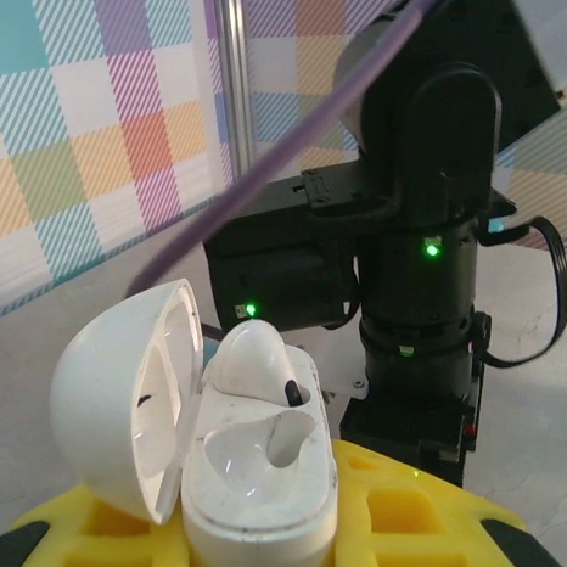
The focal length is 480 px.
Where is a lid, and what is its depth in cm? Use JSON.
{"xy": [127, 379], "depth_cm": 5.6}
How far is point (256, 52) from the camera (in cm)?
82.2
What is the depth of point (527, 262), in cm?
59.5
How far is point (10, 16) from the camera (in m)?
0.540
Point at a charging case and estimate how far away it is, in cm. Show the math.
Position in the image: (151, 431)
Edges: (75, 337), (336, 515)
Span in pixels = √((336 − 75)² + (515 − 337)²) = 316 px
True span ≈ 4.1 cm
Depth = focal length × true span / span in pixels = 480 × 4.1 / 316 = 6.2 cm
